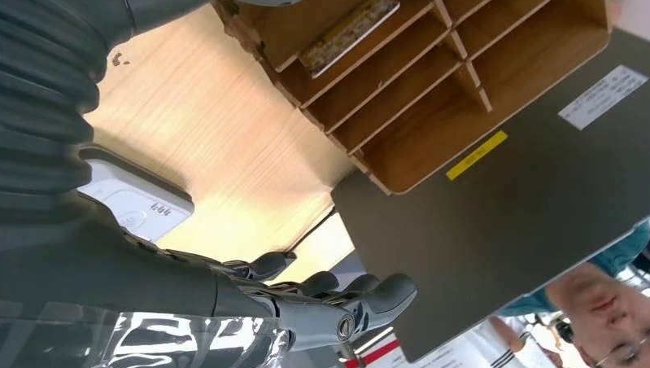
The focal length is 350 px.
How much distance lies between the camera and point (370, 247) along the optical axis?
1.431ft

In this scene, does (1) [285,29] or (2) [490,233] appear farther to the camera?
(2) [490,233]

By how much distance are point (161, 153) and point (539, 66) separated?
0.335 metres

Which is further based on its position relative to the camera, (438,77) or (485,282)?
(485,282)

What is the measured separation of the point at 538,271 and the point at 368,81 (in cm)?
23.0

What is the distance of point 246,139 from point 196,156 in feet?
0.173

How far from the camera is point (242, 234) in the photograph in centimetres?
51.0

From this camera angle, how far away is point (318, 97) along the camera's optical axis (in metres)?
0.235

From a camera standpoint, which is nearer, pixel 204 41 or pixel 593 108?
pixel 204 41

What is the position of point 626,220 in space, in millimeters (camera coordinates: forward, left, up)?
(286, -250, -30)

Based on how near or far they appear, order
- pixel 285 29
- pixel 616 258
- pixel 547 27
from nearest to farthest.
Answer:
pixel 285 29 < pixel 547 27 < pixel 616 258

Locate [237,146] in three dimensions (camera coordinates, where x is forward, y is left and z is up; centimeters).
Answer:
(37.2, 9.3, 3.9)

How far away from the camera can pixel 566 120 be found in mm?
354

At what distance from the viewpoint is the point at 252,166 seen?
40.7cm

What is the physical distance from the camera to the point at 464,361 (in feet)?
18.067

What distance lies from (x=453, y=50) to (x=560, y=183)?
0.184 meters

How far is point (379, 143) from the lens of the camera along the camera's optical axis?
1.035 ft

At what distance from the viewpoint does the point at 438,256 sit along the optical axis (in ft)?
1.232

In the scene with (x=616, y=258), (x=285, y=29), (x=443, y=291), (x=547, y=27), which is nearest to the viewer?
(x=285, y=29)

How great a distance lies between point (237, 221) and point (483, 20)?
1.201 feet

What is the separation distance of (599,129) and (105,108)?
1.437 feet

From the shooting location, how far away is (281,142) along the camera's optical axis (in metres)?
0.398

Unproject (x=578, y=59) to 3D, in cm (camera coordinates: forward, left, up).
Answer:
(26.4, -19.2, 9.5)
